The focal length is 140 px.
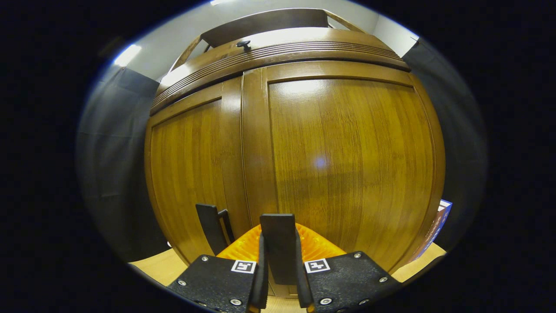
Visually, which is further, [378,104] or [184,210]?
[184,210]

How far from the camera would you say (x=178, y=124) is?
0.646ft

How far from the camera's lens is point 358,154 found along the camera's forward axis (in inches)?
5.24

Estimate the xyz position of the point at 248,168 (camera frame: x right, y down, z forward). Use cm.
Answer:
(-3.6, 1.1, 15.8)

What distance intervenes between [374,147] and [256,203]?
6.08 inches

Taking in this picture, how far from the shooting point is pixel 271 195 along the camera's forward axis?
151 millimetres

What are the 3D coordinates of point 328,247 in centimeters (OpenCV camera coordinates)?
(3.8, 7.6, 8.1)

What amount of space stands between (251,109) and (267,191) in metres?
0.112

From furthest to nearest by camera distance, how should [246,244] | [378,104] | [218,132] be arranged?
[218,132]
[378,104]
[246,244]

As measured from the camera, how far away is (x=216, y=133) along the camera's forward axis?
178mm

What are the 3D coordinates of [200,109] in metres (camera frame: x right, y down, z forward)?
(-0.126, -0.092, 0.185)

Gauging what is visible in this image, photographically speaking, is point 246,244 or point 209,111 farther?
point 209,111

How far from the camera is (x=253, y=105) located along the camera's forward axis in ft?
0.517

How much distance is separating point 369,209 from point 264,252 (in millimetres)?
125

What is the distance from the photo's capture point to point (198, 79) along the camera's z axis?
0.183 m

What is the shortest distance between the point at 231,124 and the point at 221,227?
149mm

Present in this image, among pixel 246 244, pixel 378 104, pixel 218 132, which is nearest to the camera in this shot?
pixel 246 244

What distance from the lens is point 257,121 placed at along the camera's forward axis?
15.6 cm

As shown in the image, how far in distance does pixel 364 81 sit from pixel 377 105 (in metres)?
0.042

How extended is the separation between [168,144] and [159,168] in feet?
0.219

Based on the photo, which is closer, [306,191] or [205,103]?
[306,191]

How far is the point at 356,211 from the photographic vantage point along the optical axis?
132 mm

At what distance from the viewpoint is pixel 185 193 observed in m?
0.194
